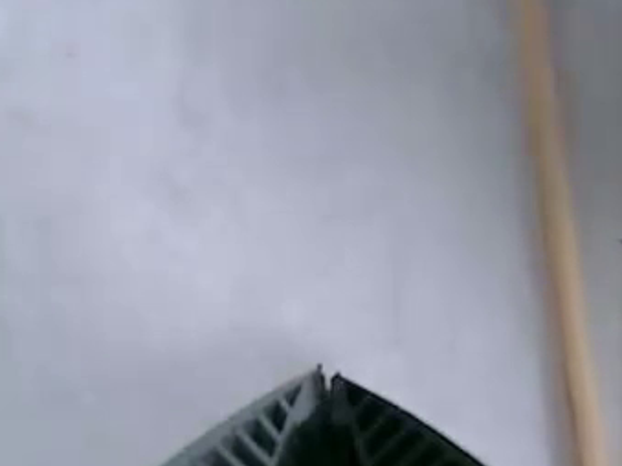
Find the depth of the spot at pixel 575,321.
0.131 m.
Work out how far the spot at pixel 210,310 is from the camera's viewpoint.
0.145 m.
From the camera, how far is the spot at pixel 558,24?
0.142 m.
